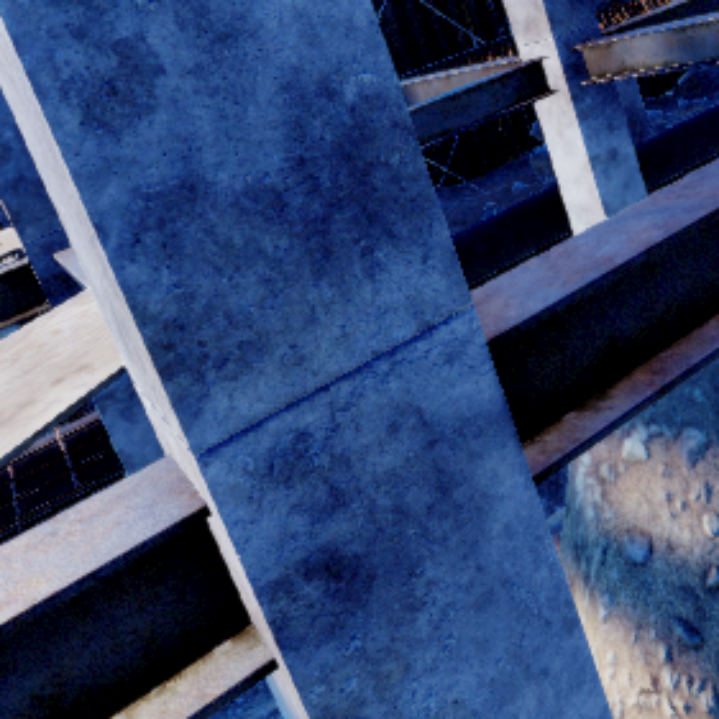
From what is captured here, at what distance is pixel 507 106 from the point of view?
25.0 feet

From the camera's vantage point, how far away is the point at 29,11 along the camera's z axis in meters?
1.22

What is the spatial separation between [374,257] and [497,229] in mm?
9162

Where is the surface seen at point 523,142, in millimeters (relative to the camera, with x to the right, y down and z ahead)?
(3907, -5204, 18558)

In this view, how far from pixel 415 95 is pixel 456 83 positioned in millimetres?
1128

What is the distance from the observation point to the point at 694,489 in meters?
4.23

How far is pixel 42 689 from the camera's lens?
68.9 inches

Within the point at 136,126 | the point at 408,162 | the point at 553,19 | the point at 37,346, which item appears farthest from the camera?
the point at 553,19

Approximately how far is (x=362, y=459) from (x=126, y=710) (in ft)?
2.28

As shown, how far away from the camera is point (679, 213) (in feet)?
7.04

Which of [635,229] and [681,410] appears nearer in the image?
[635,229]

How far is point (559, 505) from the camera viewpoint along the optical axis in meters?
9.79

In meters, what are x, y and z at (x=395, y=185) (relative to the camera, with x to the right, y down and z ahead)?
(0.07, -0.34, 1.53)

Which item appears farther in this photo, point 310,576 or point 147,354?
point 310,576

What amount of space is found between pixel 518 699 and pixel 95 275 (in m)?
1.26

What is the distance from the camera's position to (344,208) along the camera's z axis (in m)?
1.50

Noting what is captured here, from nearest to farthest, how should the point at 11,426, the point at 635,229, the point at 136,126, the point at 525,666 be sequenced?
the point at 136,126
the point at 525,666
the point at 635,229
the point at 11,426

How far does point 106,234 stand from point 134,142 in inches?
6.1

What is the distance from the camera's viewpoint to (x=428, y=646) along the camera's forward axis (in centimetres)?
177

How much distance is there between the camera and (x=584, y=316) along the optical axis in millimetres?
2138

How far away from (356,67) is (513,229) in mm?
9289

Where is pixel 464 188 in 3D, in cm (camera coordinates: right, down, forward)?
(232, -381, 1741)

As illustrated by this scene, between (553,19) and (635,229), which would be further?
(553,19)
